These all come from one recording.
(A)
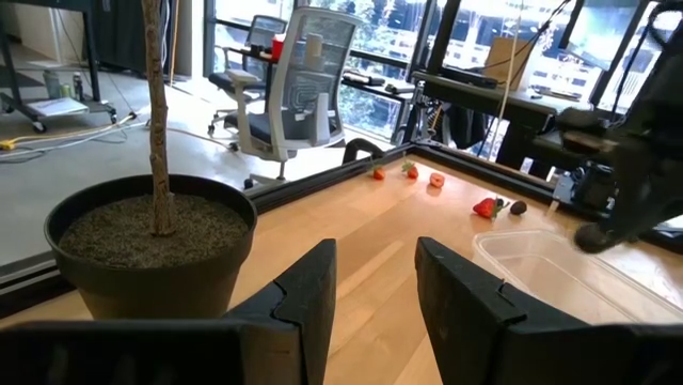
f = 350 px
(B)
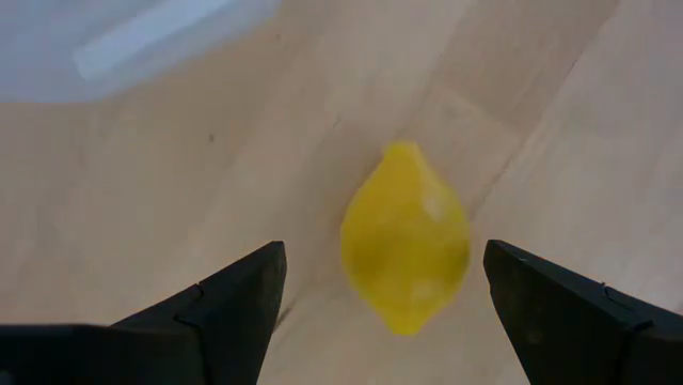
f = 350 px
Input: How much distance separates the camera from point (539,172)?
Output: roughly 143 mm
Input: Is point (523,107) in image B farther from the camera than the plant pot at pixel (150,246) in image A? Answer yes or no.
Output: no
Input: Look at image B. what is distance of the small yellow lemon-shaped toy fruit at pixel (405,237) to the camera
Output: roughly 112 mm
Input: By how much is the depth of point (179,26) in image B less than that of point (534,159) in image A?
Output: 841 mm
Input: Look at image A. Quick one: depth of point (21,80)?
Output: roughly 3001 mm
